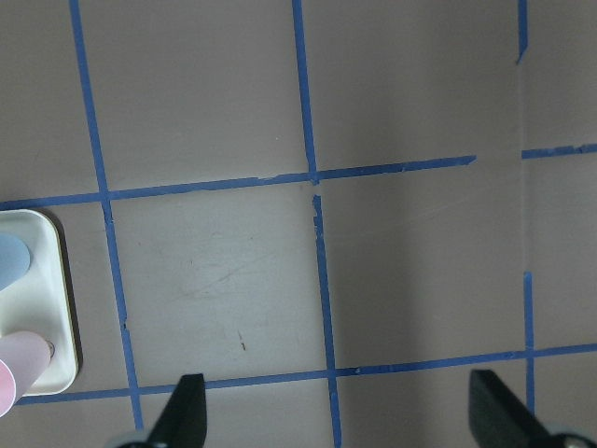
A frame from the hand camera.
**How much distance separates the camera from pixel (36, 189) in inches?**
19.3 in

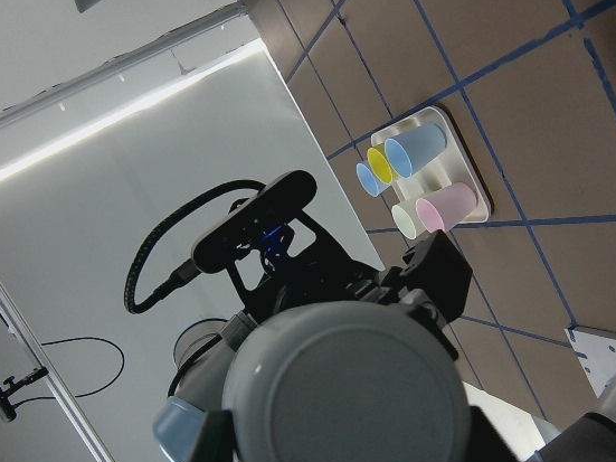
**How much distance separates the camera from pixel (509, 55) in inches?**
26.4 in

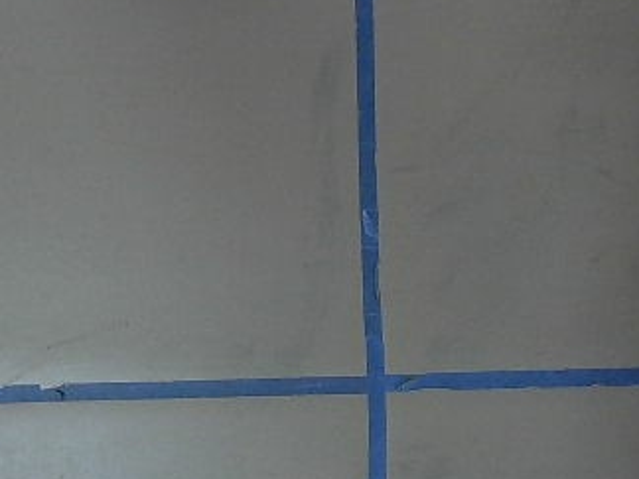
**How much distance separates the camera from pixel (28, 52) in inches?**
20.2 in

